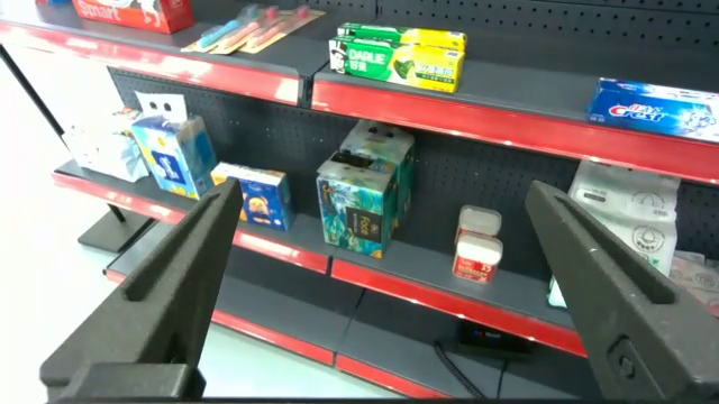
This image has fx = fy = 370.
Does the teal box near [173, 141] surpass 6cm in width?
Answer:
yes
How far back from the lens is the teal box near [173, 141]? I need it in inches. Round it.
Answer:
It's roughly 30in from the lens.
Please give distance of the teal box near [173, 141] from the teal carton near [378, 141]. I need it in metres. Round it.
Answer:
That's roughly 0.43m.
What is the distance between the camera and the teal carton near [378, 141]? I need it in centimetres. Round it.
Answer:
Looks like 74cm.
